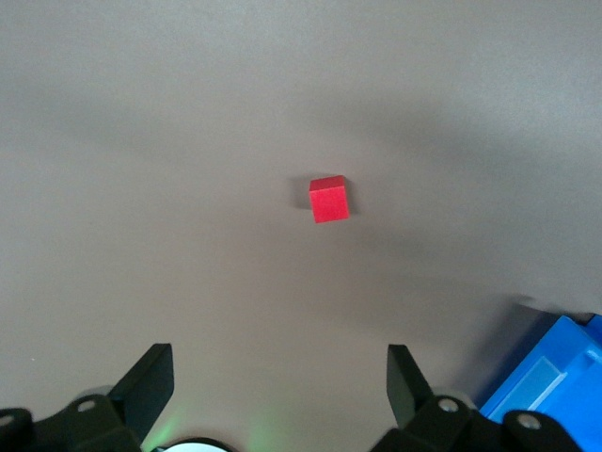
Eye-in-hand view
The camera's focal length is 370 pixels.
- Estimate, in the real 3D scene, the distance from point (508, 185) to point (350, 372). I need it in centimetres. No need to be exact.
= 30
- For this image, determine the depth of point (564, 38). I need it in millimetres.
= 306
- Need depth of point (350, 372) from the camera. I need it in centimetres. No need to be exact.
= 49
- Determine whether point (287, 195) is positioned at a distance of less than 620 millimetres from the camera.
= Yes
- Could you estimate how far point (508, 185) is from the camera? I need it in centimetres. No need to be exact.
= 36
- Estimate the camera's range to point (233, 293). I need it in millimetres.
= 445
